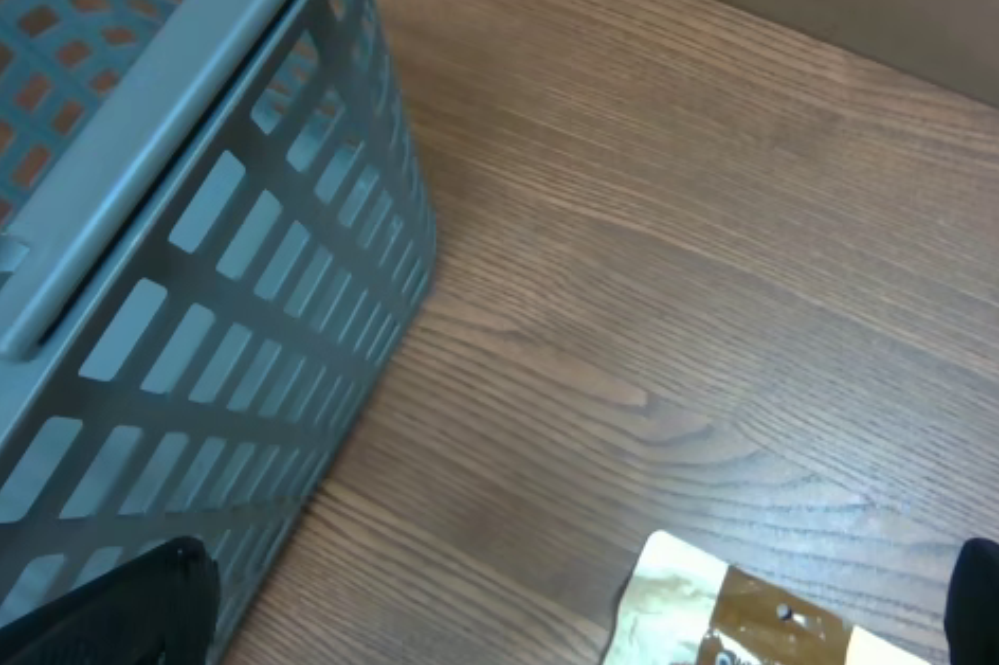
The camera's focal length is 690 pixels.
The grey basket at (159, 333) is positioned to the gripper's left.
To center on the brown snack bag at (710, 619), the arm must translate right.
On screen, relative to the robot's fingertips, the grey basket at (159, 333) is higher.
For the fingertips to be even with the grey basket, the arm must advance 95 mm.
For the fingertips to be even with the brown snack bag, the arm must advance 177 mm.
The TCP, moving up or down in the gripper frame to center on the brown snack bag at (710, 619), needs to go 208 mm down.
